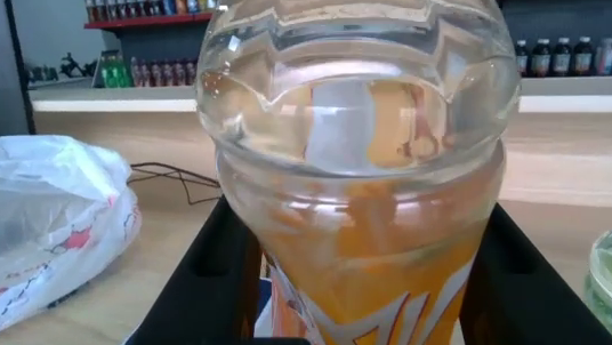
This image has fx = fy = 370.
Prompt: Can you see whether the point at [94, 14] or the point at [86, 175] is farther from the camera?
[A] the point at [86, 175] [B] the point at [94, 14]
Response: [B]

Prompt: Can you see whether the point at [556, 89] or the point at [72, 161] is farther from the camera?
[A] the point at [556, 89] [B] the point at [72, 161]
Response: [B]

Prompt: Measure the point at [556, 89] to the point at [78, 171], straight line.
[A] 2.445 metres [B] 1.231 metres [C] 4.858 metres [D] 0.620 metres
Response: [D]

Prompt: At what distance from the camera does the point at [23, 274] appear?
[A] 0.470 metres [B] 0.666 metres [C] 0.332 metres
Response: [A]

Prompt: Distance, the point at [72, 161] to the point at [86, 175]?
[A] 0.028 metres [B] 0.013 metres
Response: [A]

